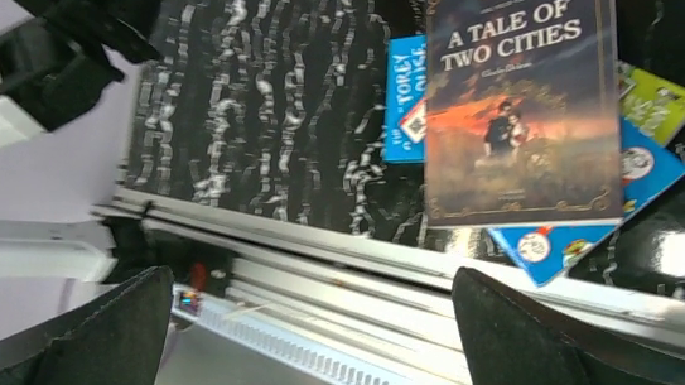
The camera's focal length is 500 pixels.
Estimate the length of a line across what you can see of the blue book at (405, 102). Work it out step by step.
Actual size ≈ 13.3 cm
Edge pixels: (404, 162), (408, 36)
Size in the image = √((408 − 404)² + (162 − 36)²) = 126 px
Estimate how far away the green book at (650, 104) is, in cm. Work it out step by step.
Actual size ≈ 3.9 cm
Edge pixels: (640, 129), (661, 79)
Size in the image = √((661 − 640)² + (129 − 79)²) = 54 px
Depth = focal length × actual size / size in the image = 500 × 3.9 / 54 = 36.1 cm
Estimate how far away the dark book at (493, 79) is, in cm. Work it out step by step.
Actual size ≈ 14.3 cm
Edge pixels: (427, 82), (615, 74)
Size in the image = √((615 − 427)² + (82 − 74)²) = 188 px
Depth = focal length × actual size / size in the image = 500 × 14.3 / 188 = 38.0 cm
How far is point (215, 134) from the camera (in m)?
0.73
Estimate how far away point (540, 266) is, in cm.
38.3
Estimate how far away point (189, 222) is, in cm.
75.1
